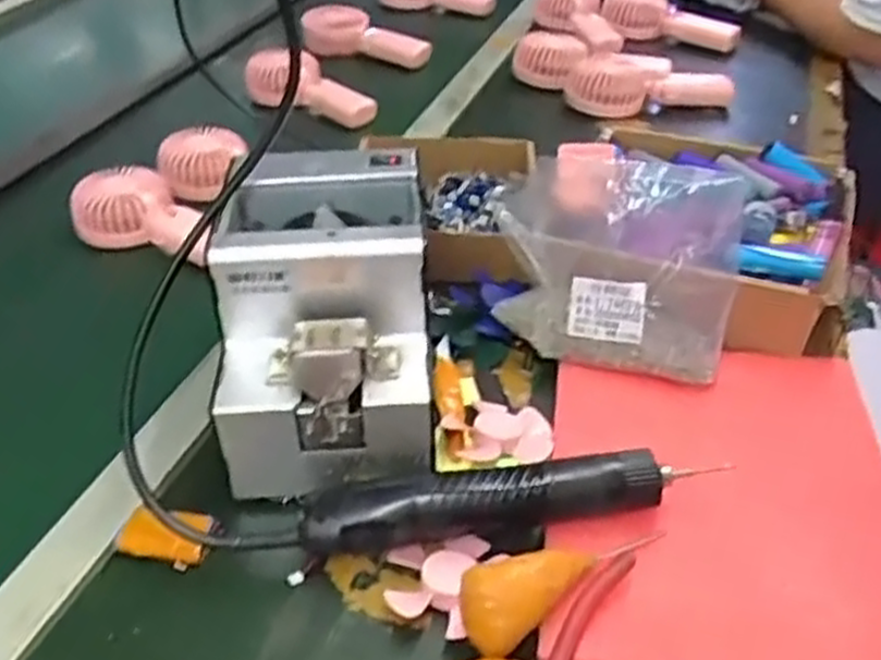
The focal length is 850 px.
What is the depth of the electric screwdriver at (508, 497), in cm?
48.6
